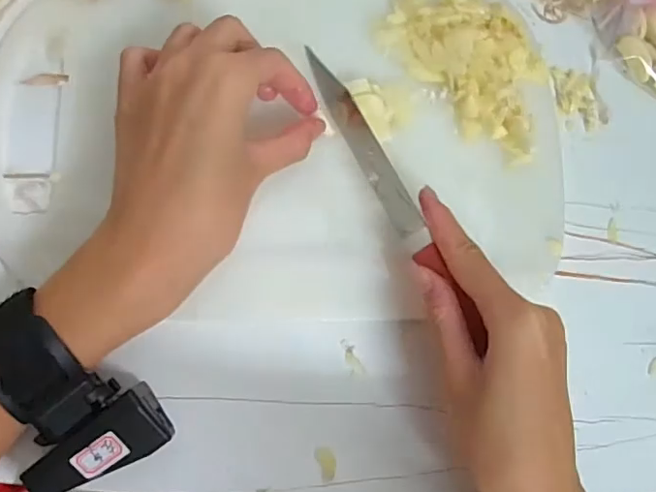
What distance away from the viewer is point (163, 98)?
23.0 cm

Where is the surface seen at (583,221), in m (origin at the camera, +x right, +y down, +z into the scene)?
(0.152, -0.019, 0.332)

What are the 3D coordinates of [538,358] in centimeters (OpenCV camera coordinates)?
(8.7, 4.3, 23.0)

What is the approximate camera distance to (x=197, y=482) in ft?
0.895

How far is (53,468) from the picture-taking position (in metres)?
0.224

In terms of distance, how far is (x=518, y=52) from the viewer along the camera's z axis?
33.1cm

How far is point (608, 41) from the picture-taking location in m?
0.354

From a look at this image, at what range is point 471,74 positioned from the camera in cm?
31.7

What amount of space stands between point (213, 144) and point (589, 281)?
23.0 cm

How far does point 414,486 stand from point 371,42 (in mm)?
240

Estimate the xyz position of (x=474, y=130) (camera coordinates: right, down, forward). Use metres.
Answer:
(0.081, -0.065, 0.319)

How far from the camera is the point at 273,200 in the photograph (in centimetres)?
29.5

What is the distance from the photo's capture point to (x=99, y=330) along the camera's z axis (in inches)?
8.58

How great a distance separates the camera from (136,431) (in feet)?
0.772
